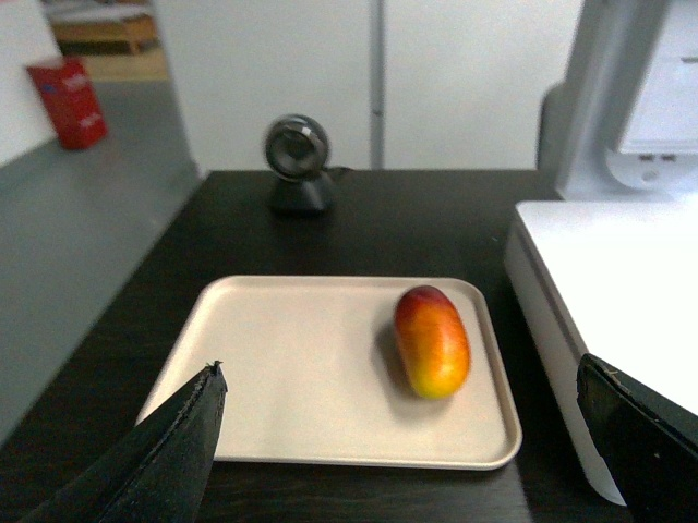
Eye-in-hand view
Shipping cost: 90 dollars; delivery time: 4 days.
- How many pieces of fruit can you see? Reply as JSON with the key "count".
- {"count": 1}
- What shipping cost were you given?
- 90 dollars
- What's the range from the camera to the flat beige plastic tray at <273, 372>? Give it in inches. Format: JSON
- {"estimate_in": 15.8}
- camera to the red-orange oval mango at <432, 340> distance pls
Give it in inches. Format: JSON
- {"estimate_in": 14.1}
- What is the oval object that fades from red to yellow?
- It looks like a mango.
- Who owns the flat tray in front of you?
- I can't tell from the photo.
